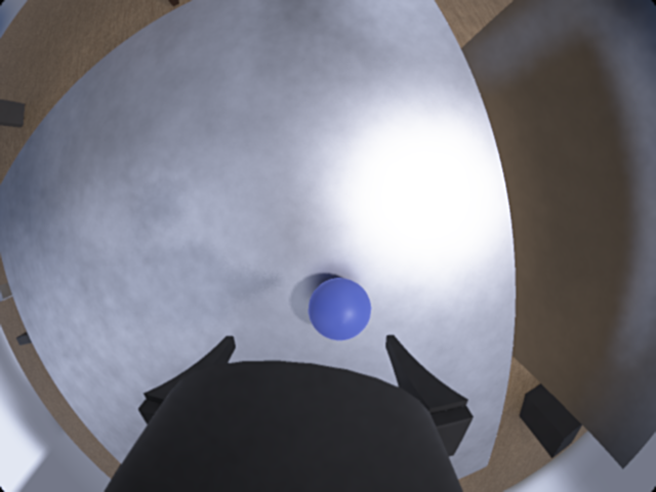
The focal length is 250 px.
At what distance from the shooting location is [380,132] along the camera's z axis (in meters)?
0.219

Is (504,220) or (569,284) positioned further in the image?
(569,284)

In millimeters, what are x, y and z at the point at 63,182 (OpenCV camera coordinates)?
(-382, -91, 211)

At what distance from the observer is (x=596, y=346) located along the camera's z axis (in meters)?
0.298

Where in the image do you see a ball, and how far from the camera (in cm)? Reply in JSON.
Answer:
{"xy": [339, 309], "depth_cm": 19.5}

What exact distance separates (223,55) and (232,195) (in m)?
0.155

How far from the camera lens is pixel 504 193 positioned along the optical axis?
0.764 ft

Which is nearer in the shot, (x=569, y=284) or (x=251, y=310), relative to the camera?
(x=251, y=310)

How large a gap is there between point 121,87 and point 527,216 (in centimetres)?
83.9

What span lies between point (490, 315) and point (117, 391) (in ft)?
1.957

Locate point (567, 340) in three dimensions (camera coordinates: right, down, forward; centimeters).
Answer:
(60.5, 23.9, 40.1)

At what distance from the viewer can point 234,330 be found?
0.255m

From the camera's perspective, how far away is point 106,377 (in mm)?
275

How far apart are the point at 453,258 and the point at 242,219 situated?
219 millimetres

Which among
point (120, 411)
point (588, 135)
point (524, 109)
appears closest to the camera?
point (588, 135)

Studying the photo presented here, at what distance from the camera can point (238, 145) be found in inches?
8.57

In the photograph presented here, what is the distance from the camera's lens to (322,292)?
0.679ft

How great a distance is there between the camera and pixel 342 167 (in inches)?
8.87
